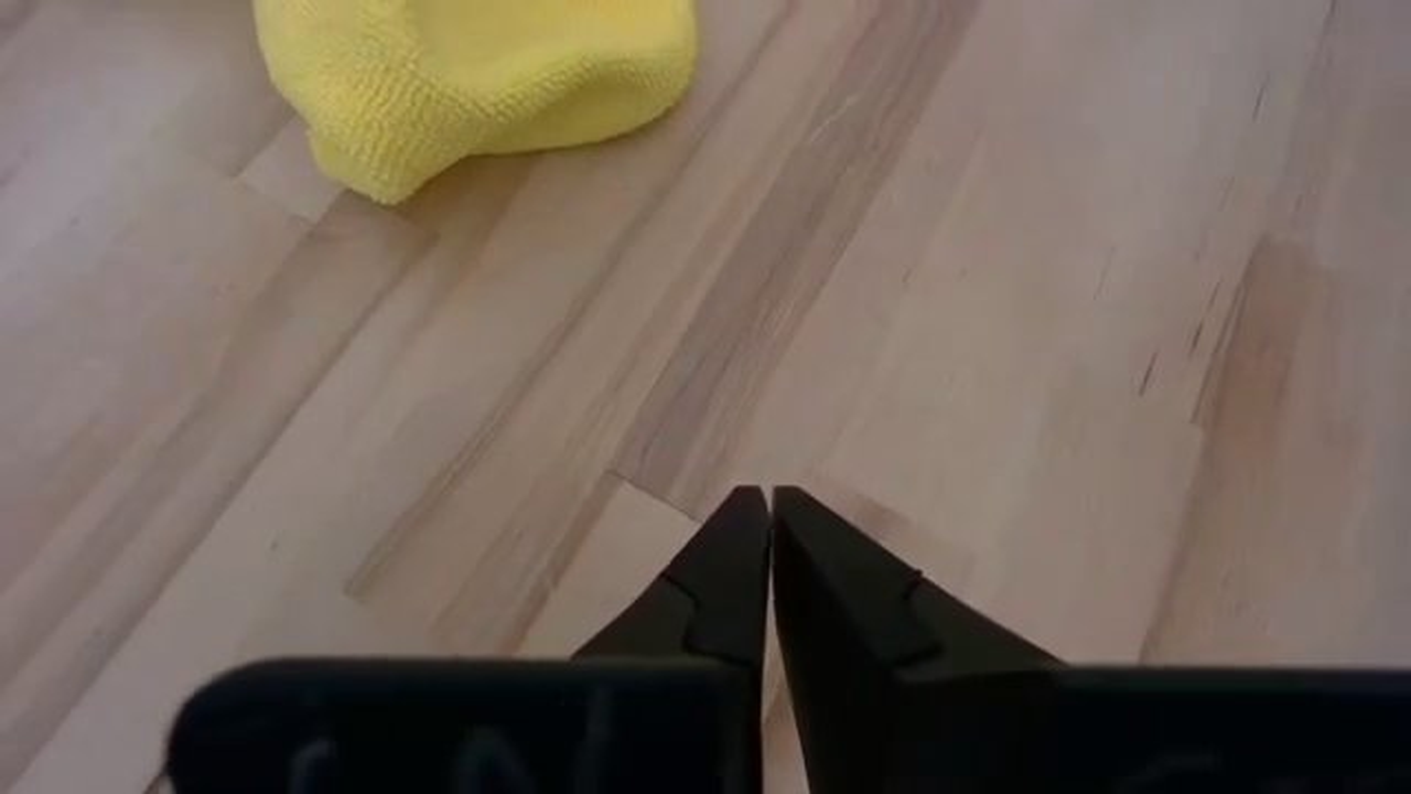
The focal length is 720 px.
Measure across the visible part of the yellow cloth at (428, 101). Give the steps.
True size ≈ 8.9 cm
Edges: (292, 101), (673, 101)
Apparent size = 673 − 292 = 381 px
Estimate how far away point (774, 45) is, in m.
0.210
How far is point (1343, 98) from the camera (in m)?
0.236
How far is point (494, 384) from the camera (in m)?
0.170
